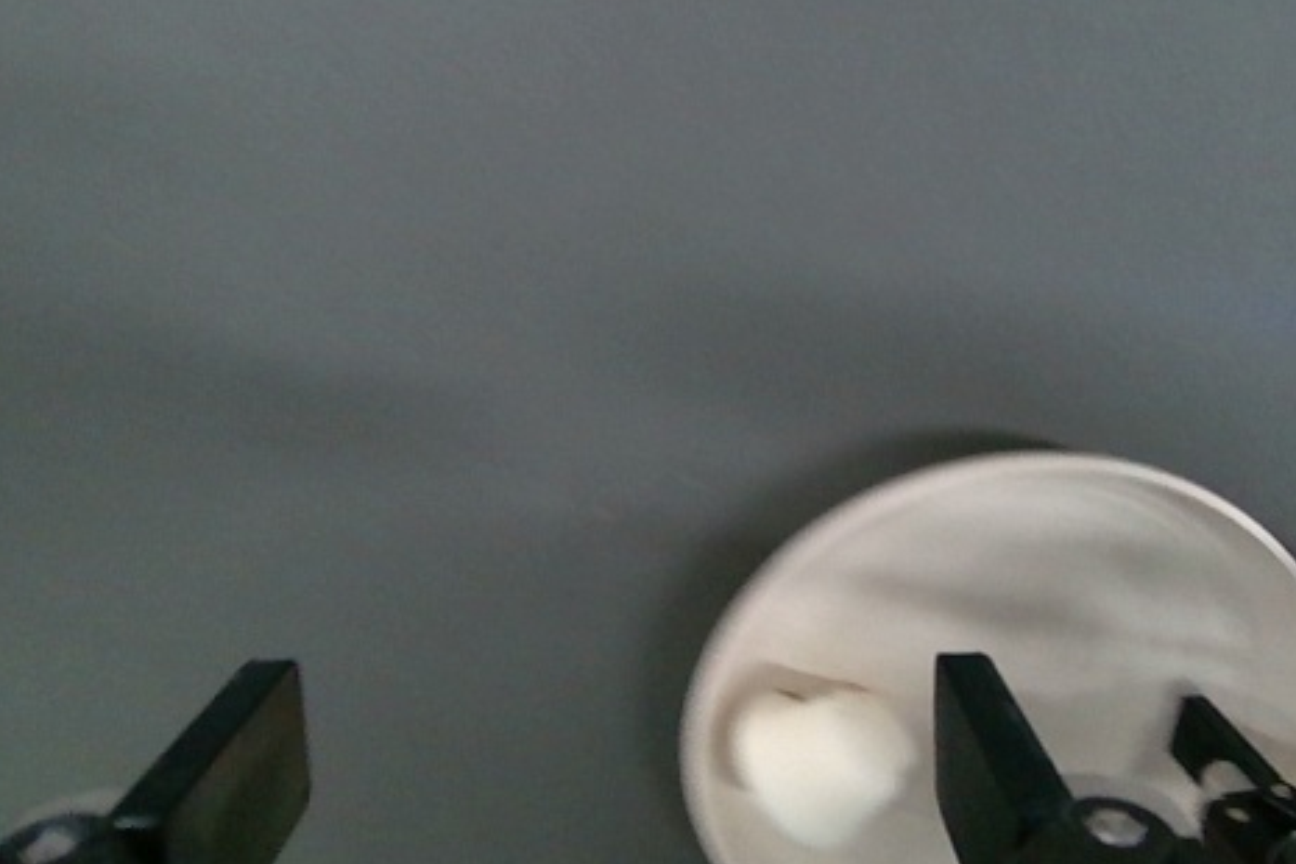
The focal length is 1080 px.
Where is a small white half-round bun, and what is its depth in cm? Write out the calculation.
Pixel: (823, 759)
Endpoints: (759, 802), (882, 700)
Apparent span = sqrt((882 - 759)**2 + (802 - 700)**2) = 160 px
True span ~ 5.0 cm
Depth = focal length * true span / apparent span = 1080 * 5.0 / 160 = 33.8 cm
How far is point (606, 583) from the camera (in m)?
0.34
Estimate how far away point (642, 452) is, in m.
0.33
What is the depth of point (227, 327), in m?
0.32
